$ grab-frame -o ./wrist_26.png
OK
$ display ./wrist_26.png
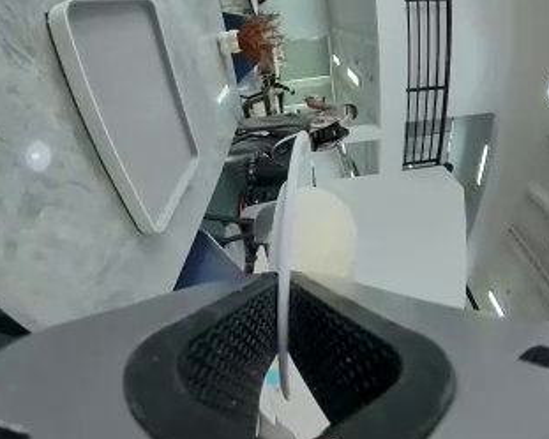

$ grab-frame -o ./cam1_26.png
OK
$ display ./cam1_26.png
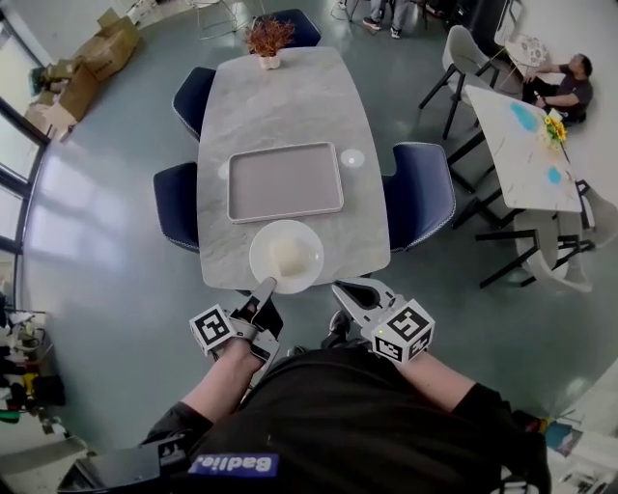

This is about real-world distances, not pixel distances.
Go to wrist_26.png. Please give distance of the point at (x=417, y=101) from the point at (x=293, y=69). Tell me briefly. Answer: Just about 369 centimetres.
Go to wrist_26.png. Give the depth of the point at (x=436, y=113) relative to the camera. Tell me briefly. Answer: Depth: 390 centimetres.
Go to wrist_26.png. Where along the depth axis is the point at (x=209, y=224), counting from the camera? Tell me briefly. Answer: 251 centimetres, roughly.
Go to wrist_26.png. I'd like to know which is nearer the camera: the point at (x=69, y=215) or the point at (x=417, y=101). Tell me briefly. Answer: Closer: the point at (x=69, y=215)
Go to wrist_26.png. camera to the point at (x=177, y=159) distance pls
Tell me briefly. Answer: Somewhere near 53 centimetres.
